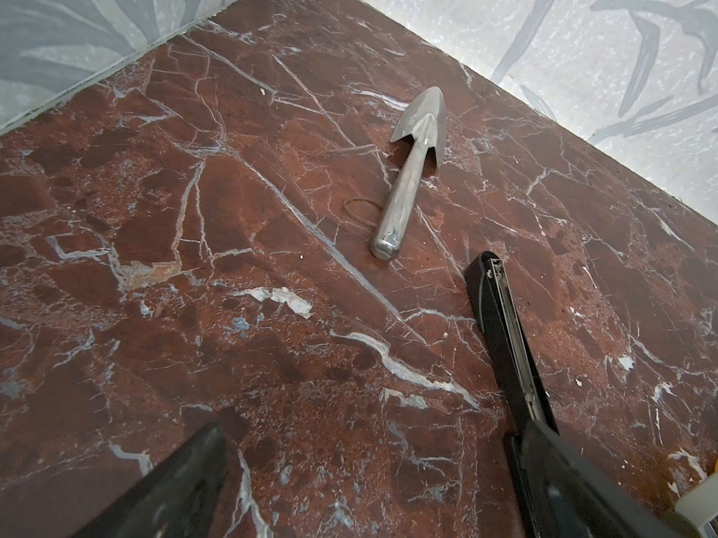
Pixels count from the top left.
Measured from the camera, is the surface at column 396, row 420 farther than the surface at column 153, row 69? Reply YES or NO.

NO

Depth-wise, the surface at column 292, row 332 or the surface at column 169, row 503: which comes first? Answer in a sentence.

Of the surface at column 292, row 332 and the surface at column 169, row 503, the shallower in depth is the surface at column 169, row 503.

depth of the surface at column 335, row 161
Answer in a sentence.

The camera is separated from the surface at column 335, row 161 by 11.8 in.

Depth estimate for the surface at column 49, row 463, please. Answer in a sentence.

Measured from the camera, the surface at column 49, row 463 is 6.1 in away.

How far is the surface at column 89, row 402 from me, looking through this camera? Answer in a sentence.

Measured from the camera, the surface at column 89, row 402 is 6.7 in away.

